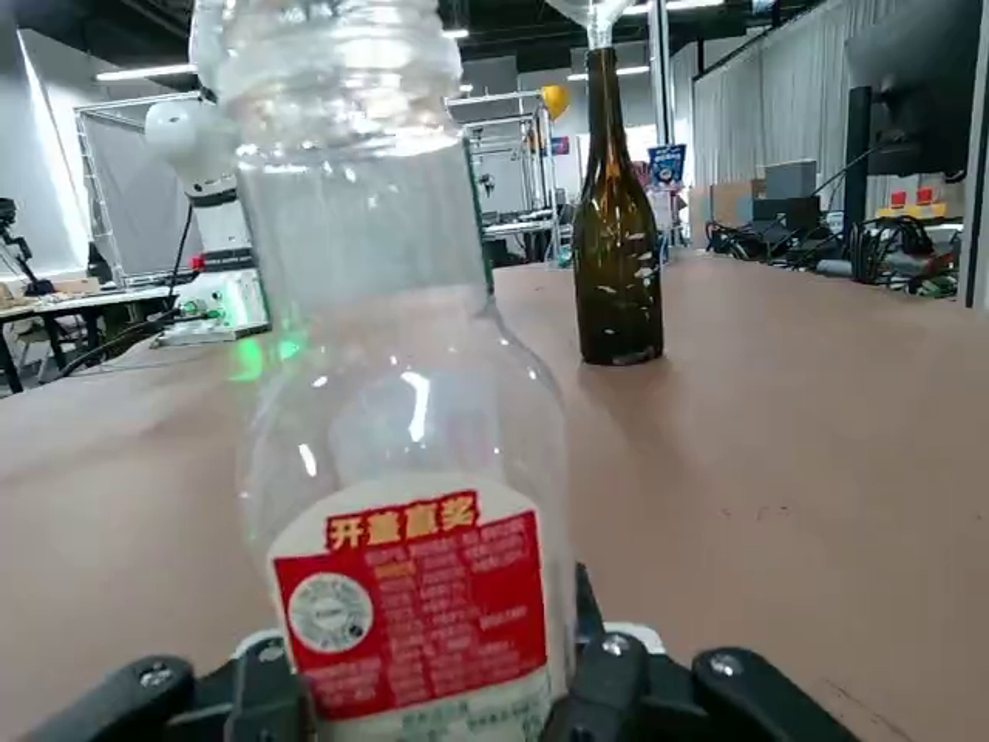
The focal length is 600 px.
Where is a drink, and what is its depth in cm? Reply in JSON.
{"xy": [404, 470], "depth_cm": 9.0}
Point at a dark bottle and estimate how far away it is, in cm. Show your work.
Location: (615, 255)
Edge pixels: (606, 48), (622, 363)
Apparent span = sqrt((622 - 606)^2 + (363 - 48)^2) = 315 px
Real span: about 29.0 cm
Distance = focal length * real span / apparent span = 600 * 29.0 / 315 = 55.2 cm
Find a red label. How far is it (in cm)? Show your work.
Location: (424, 614)
Edge pixels: (289, 629), (539, 575)
Apparent span = sqrt((539 - 289)^2 + (629 - 575)^2) = 256 px
Real span: about 4.0 cm
Distance = focal length * real span / apparent span = 600 * 4.0 / 256 = 9.4 cm
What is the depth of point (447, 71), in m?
0.10
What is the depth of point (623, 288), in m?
0.57
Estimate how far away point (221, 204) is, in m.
1.02
